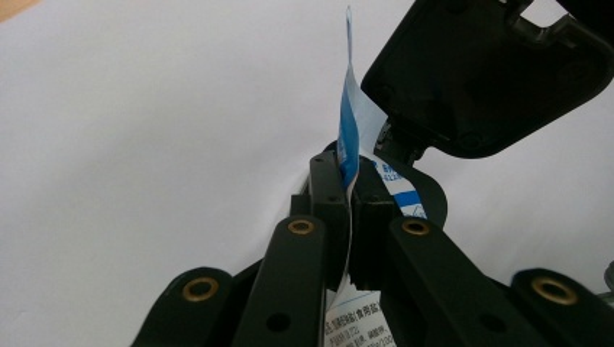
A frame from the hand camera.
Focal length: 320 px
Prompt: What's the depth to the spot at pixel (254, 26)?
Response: 0.254 m

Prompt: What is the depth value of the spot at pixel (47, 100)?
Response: 0.211 m

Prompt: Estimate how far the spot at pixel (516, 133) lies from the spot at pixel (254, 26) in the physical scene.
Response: 0.206 m

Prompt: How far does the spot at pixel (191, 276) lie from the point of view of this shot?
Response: 0.063 m

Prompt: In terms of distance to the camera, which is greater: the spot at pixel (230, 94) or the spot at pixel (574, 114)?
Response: the spot at pixel (574, 114)

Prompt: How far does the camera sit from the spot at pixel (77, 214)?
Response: 0.201 m

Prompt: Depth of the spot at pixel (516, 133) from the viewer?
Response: 0.135 m

